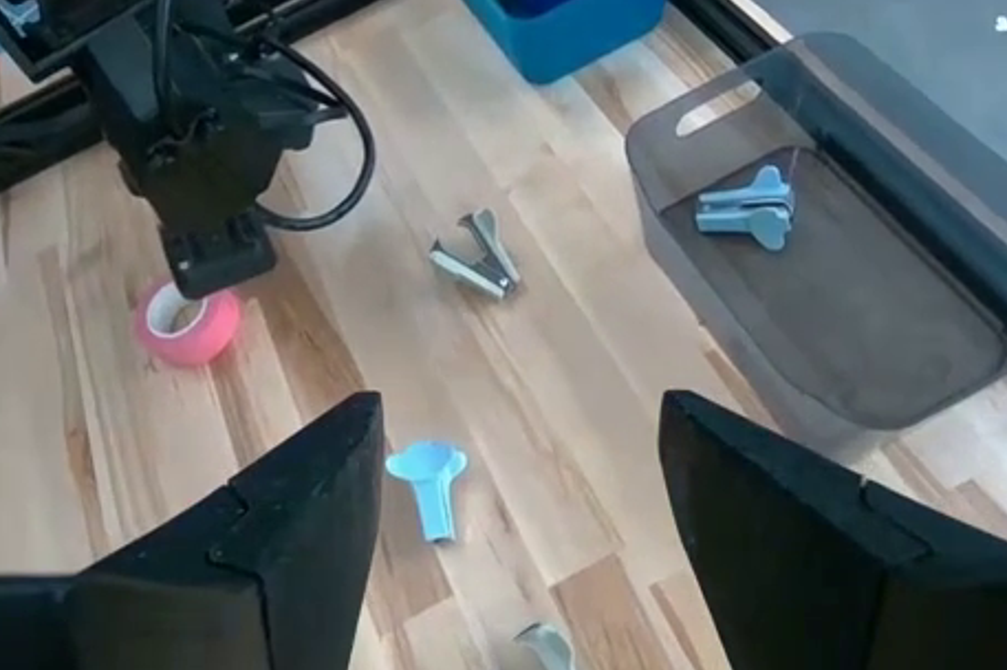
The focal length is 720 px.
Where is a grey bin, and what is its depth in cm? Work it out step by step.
Pixel: (893, 318)
Endpoints: (775, 49), (965, 397)
Size in the image = √((965 − 775)² + (397 − 49)²) = 396 px
True size ≈ 20.7 cm
Depth = focal length × true size ÷ size in the image = 720 × 20.7 ÷ 396 = 37.6 cm
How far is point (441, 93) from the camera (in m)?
0.537
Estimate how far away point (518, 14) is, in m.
0.558
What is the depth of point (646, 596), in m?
0.346
